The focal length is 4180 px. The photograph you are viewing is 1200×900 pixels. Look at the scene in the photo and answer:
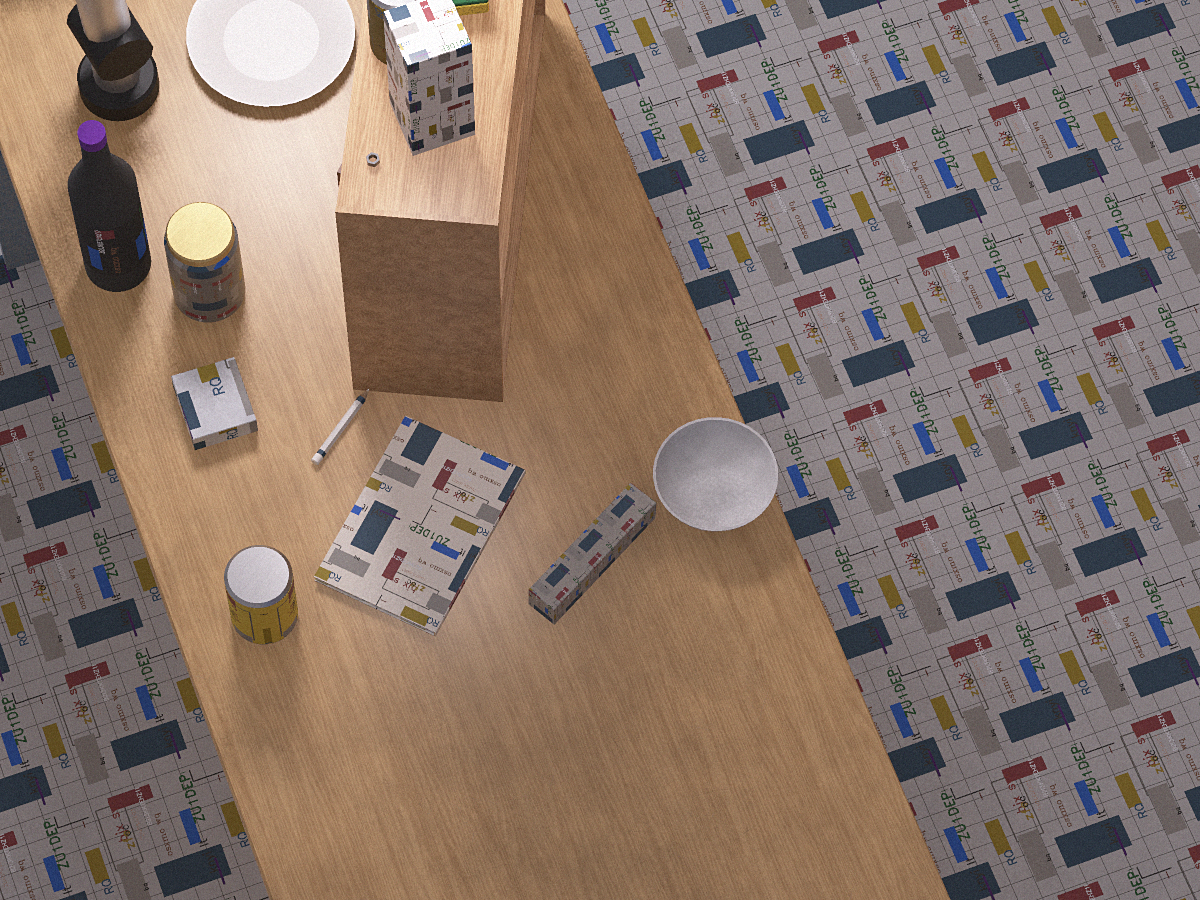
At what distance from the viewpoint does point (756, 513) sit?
461.1 cm

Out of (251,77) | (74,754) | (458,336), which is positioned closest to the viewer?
(458,336)

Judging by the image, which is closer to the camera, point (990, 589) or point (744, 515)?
point (744, 515)

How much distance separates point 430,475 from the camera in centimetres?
465.2

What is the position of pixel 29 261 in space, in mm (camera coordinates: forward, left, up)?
(5553, 758, 250)

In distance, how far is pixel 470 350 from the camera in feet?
15.070

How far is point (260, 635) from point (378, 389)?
0.333 m

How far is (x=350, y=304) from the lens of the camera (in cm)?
451.8

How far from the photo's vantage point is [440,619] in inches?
180.26

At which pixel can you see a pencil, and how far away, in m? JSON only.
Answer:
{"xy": [339, 428], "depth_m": 4.678}

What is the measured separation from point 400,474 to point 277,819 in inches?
16.62

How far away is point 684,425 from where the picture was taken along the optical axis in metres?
4.643

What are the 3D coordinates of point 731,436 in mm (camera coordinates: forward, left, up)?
(4659, -146, 15)

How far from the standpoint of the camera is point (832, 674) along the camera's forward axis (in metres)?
4.567

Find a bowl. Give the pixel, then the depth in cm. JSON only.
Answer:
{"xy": [715, 474], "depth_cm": 466.4}

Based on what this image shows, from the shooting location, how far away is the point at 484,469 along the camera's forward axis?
4.656 metres

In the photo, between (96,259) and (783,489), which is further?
(783,489)

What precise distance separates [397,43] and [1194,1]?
186.2 centimetres

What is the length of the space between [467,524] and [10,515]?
988 mm
